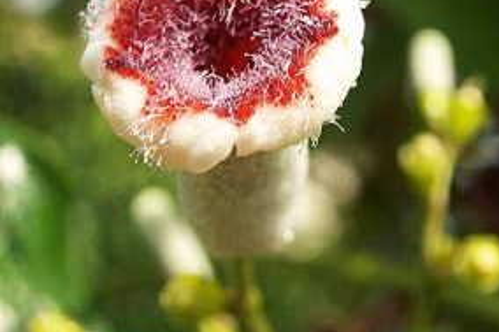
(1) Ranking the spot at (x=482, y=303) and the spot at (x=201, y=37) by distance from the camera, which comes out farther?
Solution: the spot at (x=482, y=303)
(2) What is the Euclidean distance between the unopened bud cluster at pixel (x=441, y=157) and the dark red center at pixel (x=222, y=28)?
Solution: 1.9 cm
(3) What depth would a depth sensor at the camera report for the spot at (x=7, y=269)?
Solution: 8.2 cm
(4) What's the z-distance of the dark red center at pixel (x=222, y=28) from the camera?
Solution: 5.9 cm
